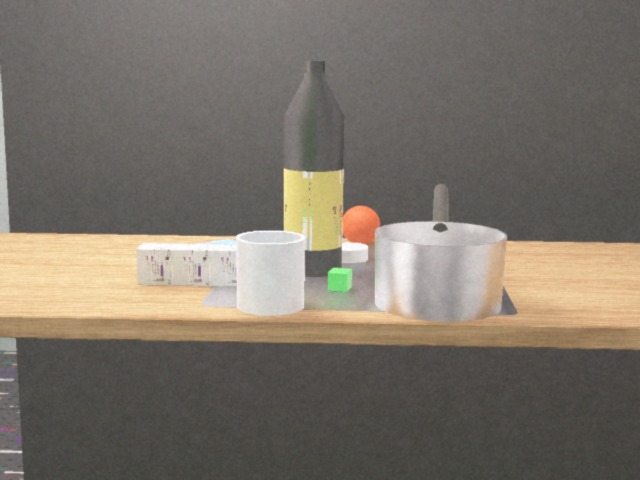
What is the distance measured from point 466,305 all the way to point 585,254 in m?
0.481

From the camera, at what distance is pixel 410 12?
181.5 cm

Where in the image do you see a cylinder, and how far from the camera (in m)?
(354,253), 1.430 m

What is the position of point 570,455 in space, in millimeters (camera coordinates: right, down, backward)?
(545, 469, -1990)

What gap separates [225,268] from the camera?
4.181 feet

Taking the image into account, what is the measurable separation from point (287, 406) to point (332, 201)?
2.564 feet

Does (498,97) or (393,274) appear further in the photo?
(498,97)

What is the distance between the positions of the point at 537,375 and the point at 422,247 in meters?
0.955

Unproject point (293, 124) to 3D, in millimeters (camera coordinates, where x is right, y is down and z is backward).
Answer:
(-38, -165, -1310)

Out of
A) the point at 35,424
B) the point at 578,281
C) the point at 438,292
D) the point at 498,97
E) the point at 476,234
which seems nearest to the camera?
the point at 438,292

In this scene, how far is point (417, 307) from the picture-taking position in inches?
44.40

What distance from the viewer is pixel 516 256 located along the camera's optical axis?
1501mm

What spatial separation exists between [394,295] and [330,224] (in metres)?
0.225

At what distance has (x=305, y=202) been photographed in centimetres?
132.2

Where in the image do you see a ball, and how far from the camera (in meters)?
(360,225), 1.539 meters

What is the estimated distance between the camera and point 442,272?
3.642ft

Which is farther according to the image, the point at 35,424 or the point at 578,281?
the point at 35,424

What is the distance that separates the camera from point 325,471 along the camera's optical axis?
2013 millimetres

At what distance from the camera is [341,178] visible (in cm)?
134.2
